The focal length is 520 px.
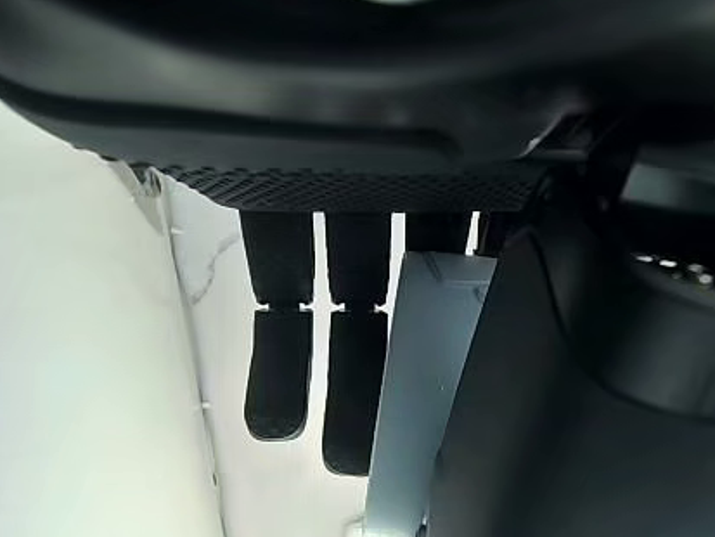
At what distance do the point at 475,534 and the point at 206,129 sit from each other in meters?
0.06

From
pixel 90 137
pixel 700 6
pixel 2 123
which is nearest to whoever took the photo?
pixel 700 6

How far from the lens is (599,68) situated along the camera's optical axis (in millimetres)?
50

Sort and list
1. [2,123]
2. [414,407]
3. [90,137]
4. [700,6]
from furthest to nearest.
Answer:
[2,123] > [414,407] > [90,137] > [700,6]

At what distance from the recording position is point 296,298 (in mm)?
145

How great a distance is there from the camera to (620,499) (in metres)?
0.06

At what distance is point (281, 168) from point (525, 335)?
0.132ft

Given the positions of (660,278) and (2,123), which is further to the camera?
(2,123)

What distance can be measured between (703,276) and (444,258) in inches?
2.95

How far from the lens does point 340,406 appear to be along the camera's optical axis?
0.14 meters

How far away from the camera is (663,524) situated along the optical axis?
0.06m

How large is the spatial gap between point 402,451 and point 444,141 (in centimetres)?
7.9

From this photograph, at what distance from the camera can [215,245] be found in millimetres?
619

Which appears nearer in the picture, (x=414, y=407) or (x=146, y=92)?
(x=146, y=92)

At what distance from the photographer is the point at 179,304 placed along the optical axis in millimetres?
594

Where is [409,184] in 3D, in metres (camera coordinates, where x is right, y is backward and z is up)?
(0.008, -0.083, 0.013)

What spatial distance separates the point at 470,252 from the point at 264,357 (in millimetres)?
61

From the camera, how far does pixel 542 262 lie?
5.9cm

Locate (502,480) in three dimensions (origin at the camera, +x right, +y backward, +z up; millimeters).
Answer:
(18, -63, -27)

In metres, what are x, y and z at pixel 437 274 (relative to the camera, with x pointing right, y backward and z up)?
(0.018, -0.122, -0.001)

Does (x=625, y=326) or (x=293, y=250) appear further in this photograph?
(x=293, y=250)

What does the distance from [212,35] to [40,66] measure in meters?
0.02

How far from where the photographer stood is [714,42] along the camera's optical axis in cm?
4.6
